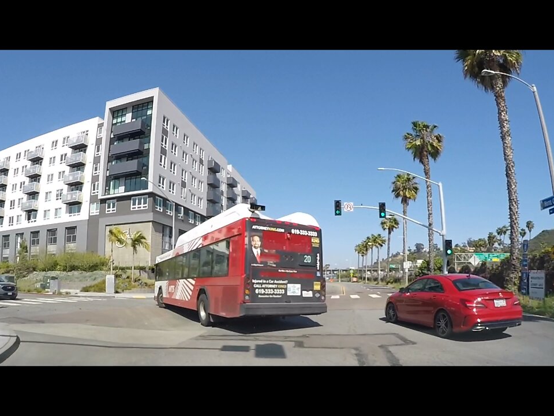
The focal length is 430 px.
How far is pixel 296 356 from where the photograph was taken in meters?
8.34

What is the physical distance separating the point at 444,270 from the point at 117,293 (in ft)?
83.4

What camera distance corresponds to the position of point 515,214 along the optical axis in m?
21.2

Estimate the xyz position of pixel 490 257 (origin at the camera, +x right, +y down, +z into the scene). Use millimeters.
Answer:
(31081, 7297, 65113)

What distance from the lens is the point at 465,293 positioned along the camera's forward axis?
10.1 m

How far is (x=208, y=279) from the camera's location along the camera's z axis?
42.9ft

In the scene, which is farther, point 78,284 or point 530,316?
point 78,284

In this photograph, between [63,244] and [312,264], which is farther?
[63,244]

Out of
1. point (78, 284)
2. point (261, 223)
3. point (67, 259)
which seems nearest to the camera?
point (261, 223)

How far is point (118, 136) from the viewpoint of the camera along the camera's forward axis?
54826mm

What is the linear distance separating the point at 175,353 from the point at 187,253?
7.40 metres

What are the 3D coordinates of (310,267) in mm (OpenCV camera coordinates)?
(934, 1700, 12427)

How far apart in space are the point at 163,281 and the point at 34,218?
2164 inches

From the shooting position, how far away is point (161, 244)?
2120 inches

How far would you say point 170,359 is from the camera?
8.05 m

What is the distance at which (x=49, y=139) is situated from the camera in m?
65.5

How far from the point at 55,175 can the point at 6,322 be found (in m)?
55.5

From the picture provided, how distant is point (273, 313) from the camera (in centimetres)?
1127

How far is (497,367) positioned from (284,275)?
5.64 m

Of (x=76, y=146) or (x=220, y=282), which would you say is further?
(x=76, y=146)

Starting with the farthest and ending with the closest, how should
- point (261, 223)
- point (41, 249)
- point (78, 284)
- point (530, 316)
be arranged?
1. point (41, 249)
2. point (78, 284)
3. point (530, 316)
4. point (261, 223)

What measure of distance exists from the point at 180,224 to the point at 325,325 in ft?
154

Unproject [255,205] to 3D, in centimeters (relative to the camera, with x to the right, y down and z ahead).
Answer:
(-60, -7, 1185)
